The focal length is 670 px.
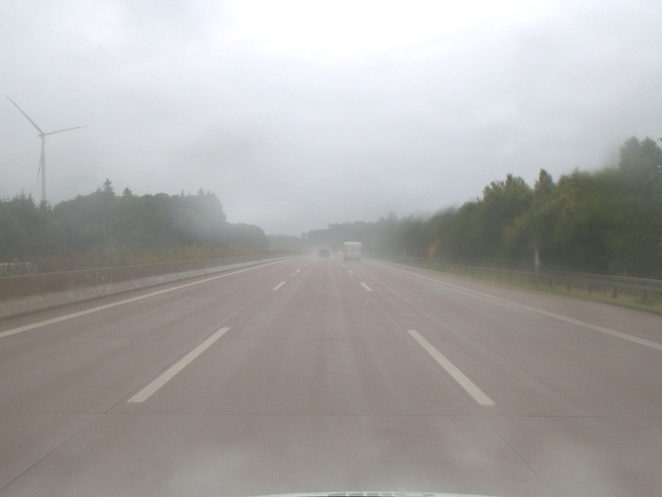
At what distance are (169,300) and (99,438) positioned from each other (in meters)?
13.8

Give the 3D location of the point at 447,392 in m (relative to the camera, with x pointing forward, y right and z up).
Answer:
(7.10, 1.24, -1.47)

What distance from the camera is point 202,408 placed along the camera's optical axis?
21.4ft

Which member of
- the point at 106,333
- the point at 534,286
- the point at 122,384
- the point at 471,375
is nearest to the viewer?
the point at 122,384

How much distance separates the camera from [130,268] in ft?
74.5

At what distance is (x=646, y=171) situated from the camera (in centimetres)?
5860

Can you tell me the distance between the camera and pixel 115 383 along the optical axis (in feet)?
24.5

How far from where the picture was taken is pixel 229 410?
635 centimetres

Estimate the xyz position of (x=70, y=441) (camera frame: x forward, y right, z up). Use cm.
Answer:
(532, -205, -145)

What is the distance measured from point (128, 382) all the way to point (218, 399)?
1.43 meters

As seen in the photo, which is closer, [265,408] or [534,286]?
[265,408]

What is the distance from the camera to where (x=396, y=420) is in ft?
19.6

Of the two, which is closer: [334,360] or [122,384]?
[122,384]

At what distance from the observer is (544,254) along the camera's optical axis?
93.3 ft

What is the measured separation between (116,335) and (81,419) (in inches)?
227

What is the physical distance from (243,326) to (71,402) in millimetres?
6232

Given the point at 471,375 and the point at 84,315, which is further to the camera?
the point at 84,315

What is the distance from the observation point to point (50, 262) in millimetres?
16939

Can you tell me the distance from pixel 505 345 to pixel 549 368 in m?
2.22

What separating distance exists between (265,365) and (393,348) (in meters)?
2.32

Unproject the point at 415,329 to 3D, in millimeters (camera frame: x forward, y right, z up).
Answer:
(12517, 1586, -1449)

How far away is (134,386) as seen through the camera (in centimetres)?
738

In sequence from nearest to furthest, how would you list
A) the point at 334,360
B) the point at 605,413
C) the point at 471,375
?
1. the point at 605,413
2. the point at 471,375
3. the point at 334,360
